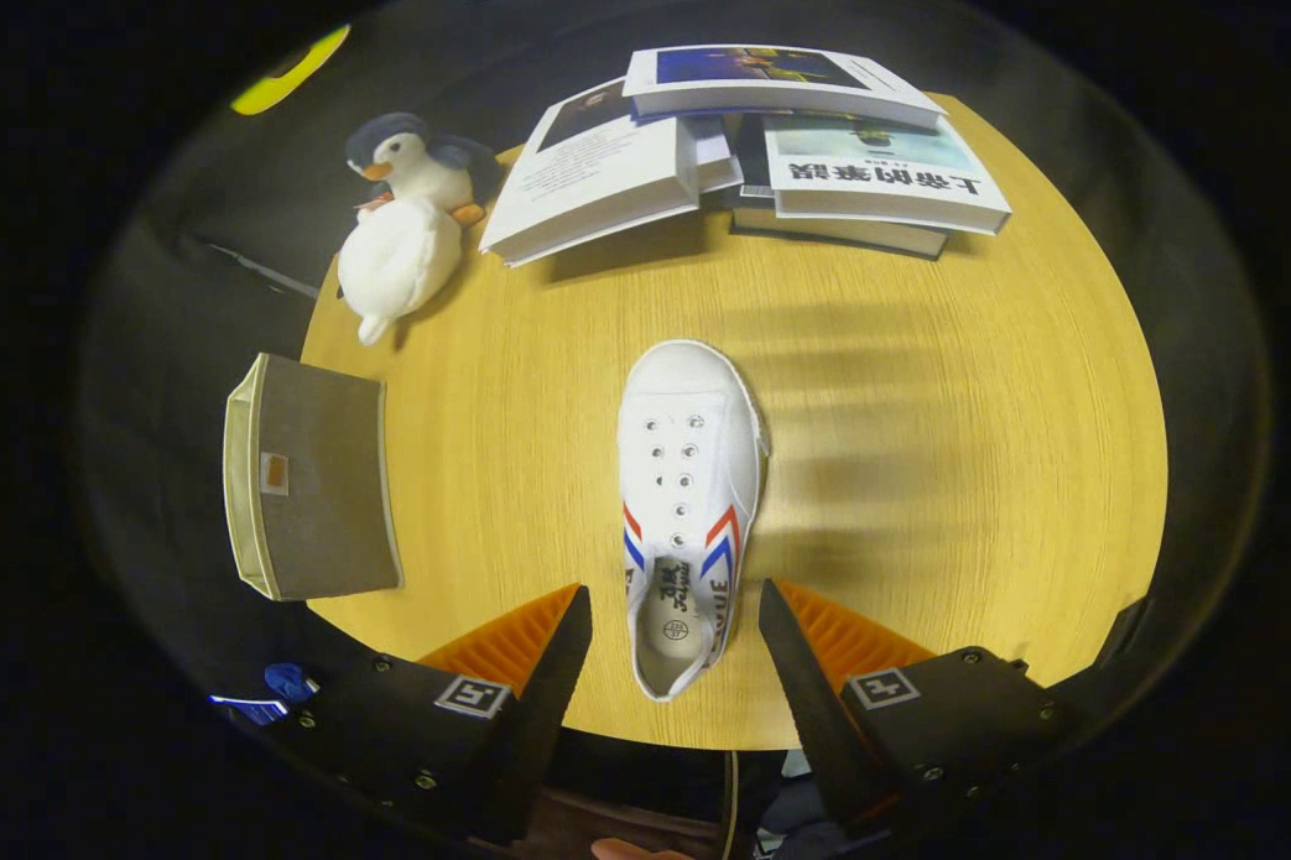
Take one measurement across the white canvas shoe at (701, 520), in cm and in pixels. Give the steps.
True span ≈ 7.4 cm
Edge pixels: (623, 520), (754, 520)
Span in the image = 754 − 623 = 131 px
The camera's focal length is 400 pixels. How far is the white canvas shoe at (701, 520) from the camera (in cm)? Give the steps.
Depth = focal length × true span / span in the image = 400 × 7.4 / 131 = 22.6 cm
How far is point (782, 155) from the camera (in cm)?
20.8
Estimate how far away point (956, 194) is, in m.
0.165
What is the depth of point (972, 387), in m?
0.218
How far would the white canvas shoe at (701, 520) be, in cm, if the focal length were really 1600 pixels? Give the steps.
Depth = focal length × true span / span in the image = 1600 × 7.4 / 131 = 90.4 cm
